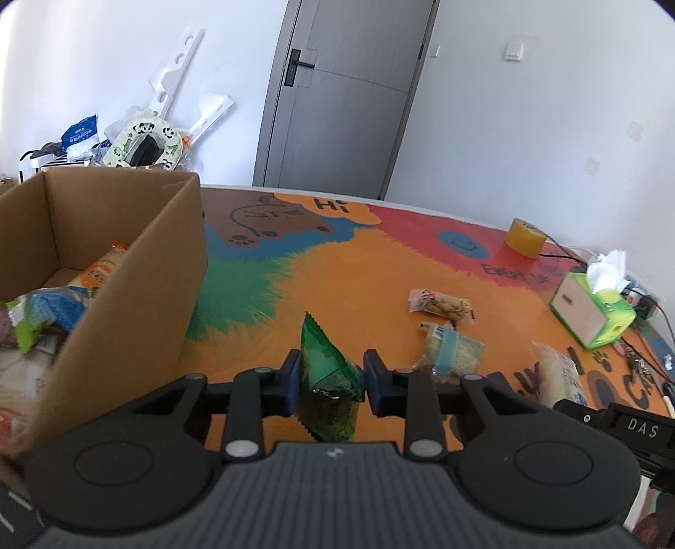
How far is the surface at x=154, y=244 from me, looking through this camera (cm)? About 12.2 centimeters.
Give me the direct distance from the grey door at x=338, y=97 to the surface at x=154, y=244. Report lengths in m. ~1.743 meters
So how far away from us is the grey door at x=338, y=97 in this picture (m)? I'd estimate 1.537 meters.
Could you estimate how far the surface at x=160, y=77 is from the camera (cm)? Somewhere near 114.5 centimeters.
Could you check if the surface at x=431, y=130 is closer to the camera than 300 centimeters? yes
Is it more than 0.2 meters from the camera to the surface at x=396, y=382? no
